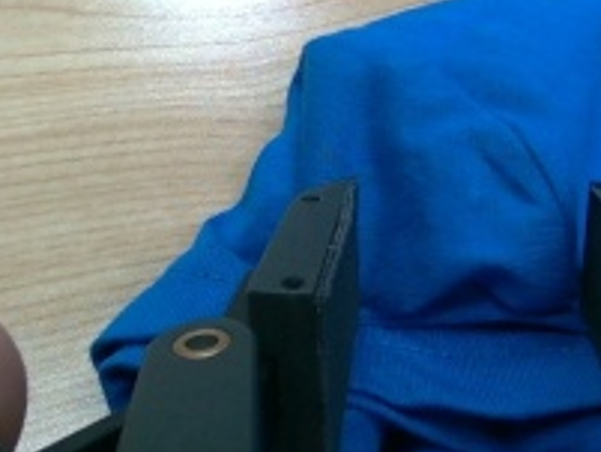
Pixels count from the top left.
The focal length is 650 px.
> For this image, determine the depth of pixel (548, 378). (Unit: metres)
It's roughly 0.090 m from the lens.
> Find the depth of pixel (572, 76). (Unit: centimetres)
12.2 cm, roughly.
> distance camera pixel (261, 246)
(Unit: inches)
About 4.1 in.
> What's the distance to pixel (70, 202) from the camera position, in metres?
Close to 0.124 m.
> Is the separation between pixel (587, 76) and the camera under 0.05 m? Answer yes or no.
No
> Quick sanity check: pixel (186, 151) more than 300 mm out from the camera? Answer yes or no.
No
